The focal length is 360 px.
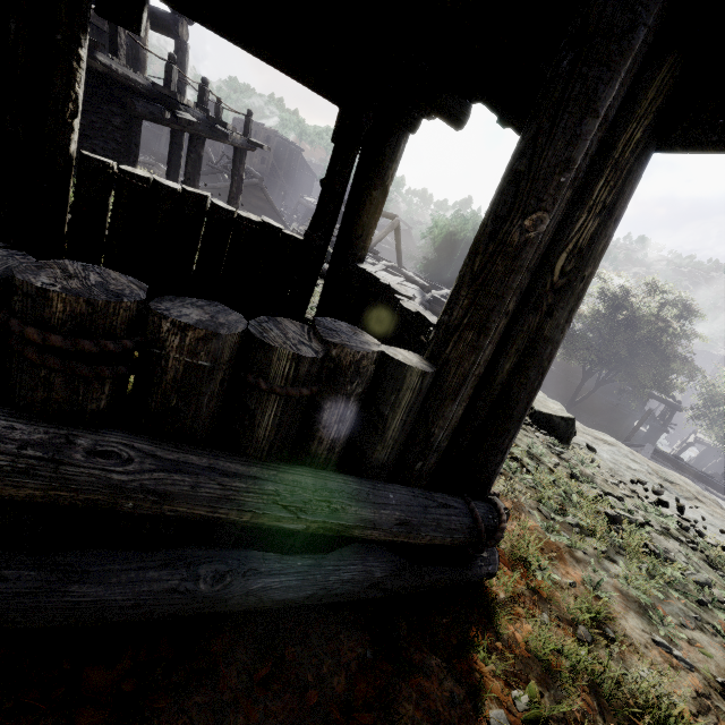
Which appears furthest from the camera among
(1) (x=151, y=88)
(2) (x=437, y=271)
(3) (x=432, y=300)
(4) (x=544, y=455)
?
(2) (x=437, y=271)

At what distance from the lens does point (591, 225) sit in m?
1.57

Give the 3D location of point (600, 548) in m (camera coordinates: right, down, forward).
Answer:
(1.88, 1.47, 2.86)

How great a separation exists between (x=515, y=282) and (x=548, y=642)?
187cm

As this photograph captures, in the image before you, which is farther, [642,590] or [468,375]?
[642,590]

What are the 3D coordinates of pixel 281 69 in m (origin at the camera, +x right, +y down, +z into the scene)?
(-0.83, -2.98, 3.69)

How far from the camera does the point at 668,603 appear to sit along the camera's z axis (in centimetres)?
266

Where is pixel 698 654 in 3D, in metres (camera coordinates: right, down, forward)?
(2.14, 1.86, 2.31)

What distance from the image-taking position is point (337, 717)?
128cm

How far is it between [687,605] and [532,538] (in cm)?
141

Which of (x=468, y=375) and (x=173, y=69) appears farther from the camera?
(x=173, y=69)

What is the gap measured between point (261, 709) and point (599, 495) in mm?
3836

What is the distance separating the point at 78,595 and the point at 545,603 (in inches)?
93.3

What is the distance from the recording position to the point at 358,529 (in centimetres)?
142

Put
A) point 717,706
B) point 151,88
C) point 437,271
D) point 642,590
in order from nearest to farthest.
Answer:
point 717,706
point 642,590
point 151,88
point 437,271

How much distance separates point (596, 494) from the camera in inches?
144

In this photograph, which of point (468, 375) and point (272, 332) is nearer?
point (272, 332)

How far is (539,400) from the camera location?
18.6 ft

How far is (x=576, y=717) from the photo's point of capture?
165 cm

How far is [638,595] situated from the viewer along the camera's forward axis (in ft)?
8.28

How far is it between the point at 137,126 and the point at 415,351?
1230cm

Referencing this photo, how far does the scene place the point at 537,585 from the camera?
7.43 ft

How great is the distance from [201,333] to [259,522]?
26.6 inches
